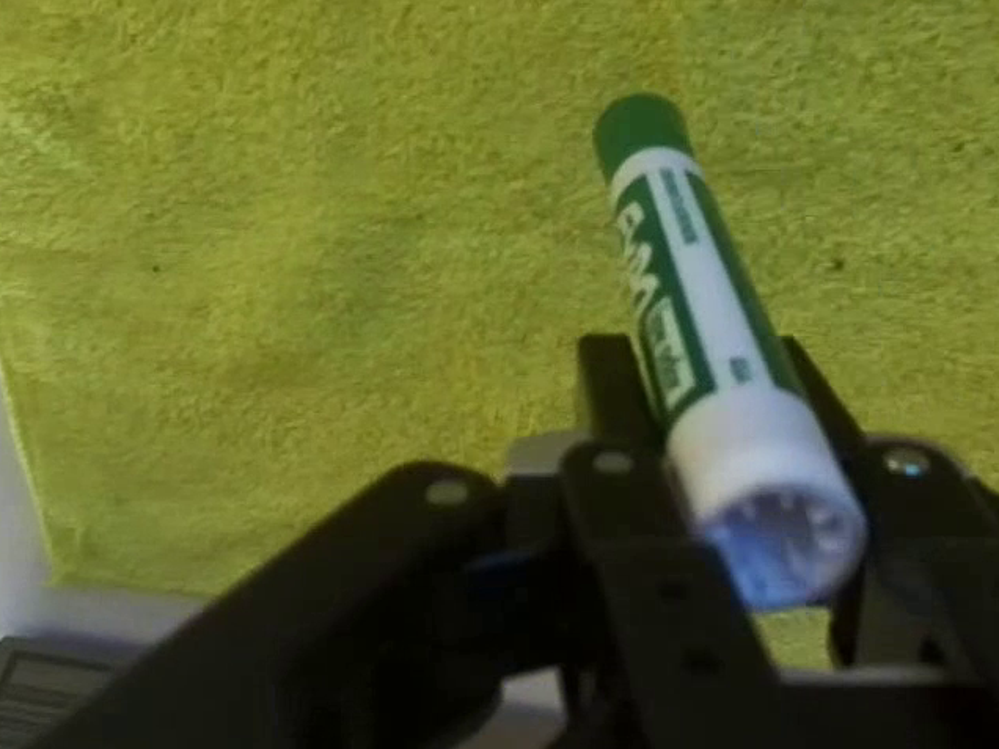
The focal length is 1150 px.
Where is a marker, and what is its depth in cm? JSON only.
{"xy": [693, 289], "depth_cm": 15.5}
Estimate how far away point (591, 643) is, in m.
0.104
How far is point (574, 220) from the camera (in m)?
0.289
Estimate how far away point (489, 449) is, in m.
0.337
